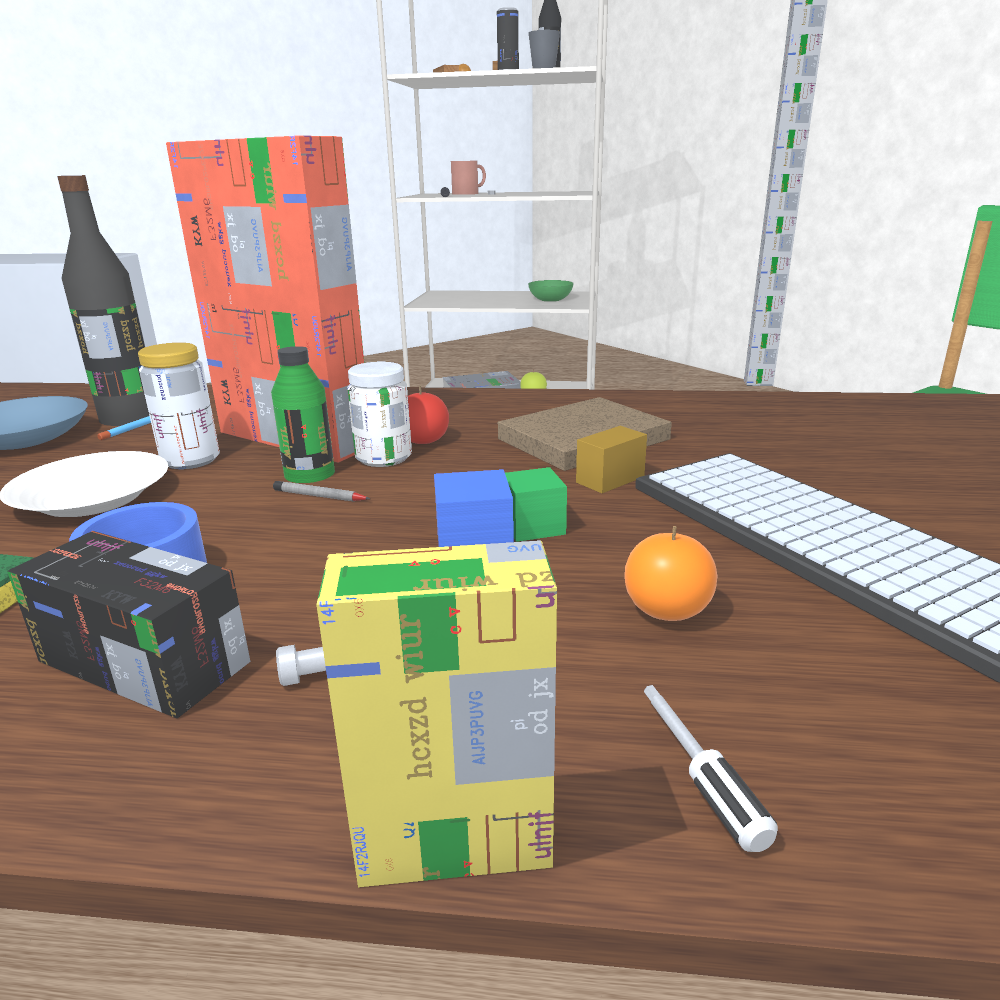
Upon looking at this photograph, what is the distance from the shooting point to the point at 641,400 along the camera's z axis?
3.347 feet

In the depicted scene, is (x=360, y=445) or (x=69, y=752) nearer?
(x=69, y=752)

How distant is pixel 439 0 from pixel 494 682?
13.770 feet

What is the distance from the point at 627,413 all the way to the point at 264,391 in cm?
43.4

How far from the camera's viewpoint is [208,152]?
76.2 centimetres

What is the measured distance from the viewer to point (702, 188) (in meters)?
3.360

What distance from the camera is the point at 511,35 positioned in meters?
1.787

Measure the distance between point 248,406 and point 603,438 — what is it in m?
0.433

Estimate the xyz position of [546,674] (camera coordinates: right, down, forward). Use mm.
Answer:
(19, 72, 300)

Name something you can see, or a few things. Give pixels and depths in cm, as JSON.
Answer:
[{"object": "keyboard", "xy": [847, 553], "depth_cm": 58.6}, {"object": "box", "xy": [270, 271], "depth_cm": 77.6}]

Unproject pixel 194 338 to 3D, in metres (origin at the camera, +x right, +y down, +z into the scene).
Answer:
(-1.448, -0.766, 3.468)

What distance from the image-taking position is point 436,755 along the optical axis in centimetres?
31.2

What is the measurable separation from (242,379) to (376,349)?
3275 mm

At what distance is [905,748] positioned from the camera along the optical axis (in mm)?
415

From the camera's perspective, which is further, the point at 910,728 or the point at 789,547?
the point at 789,547

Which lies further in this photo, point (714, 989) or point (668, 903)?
point (714, 989)

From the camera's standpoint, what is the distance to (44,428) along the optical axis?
2.841 ft

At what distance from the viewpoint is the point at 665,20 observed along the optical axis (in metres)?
3.287
